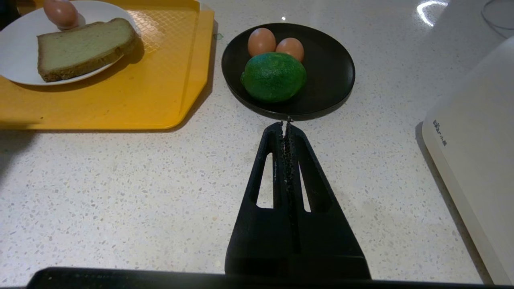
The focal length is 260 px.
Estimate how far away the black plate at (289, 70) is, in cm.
38.8
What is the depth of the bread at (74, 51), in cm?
35.2
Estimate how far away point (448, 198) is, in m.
0.31
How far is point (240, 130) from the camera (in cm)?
34.4
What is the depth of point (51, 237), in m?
0.26
